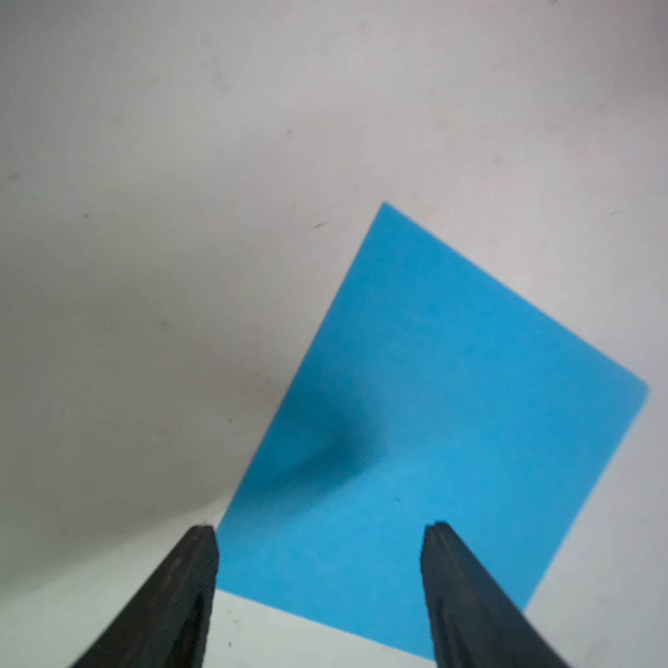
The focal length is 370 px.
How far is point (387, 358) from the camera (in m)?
0.110
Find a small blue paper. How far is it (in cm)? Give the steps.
Location: (453, 411)
Opposite edges: (345, 630), (517, 295)
Apparent span = √((517 − 345)² + (630 − 295)²) = 377 px
Actual span ≈ 11.5 cm
Depth = focal length × actual span ÷ apparent span = 370 × 11.5 ÷ 377 = 11.3 cm
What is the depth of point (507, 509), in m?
0.127
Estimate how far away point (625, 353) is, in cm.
12.7
